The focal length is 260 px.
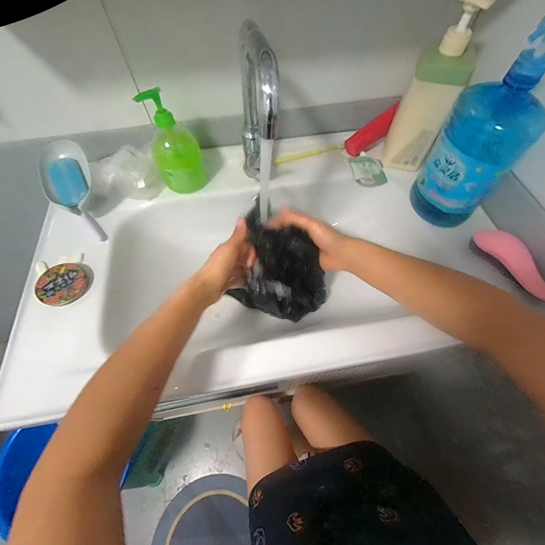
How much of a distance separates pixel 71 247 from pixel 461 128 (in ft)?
2.068

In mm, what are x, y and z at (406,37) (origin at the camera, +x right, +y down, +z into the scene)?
(225, -394, 462)

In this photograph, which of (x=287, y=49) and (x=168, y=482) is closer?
(x=287, y=49)

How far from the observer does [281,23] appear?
0.457 meters

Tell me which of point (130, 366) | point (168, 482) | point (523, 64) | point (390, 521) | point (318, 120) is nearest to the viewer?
point (130, 366)

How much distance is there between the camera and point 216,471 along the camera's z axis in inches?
35.51

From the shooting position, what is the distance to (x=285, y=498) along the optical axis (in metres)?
0.495

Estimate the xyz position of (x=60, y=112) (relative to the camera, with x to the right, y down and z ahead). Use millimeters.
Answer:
(-364, -273, 468)

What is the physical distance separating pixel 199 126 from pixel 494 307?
21.94 inches

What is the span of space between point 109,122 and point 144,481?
1.029m

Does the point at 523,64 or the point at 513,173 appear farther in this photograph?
the point at 513,173

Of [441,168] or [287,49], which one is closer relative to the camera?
[441,168]

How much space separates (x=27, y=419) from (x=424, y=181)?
0.672 m

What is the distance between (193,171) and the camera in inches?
19.78

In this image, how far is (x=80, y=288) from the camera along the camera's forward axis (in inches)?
16.22

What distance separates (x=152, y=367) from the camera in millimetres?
264

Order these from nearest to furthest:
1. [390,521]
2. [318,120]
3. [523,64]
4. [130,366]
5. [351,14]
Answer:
[130,366] → [523,64] → [390,521] → [351,14] → [318,120]

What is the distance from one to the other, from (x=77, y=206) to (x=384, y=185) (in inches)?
22.42

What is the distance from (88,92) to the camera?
1.518 feet

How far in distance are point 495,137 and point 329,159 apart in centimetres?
28.9

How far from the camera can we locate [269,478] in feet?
1.706

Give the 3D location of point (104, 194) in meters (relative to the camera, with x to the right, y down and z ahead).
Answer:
(-0.310, -0.143, 0.495)

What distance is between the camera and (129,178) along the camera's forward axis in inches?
19.35
